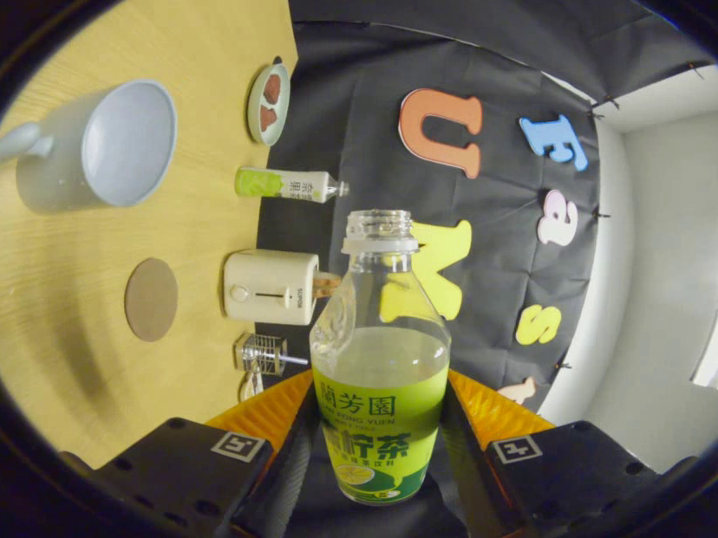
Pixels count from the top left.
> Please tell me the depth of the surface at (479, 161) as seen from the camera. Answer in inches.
Approximately 29.8 in
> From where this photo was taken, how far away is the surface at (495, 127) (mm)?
Approximately 730 mm
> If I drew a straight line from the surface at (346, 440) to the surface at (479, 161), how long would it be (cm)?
Approximately 89.2 cm
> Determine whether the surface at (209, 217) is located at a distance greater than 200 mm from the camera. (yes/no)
Yes
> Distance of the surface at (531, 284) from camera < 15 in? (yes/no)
No
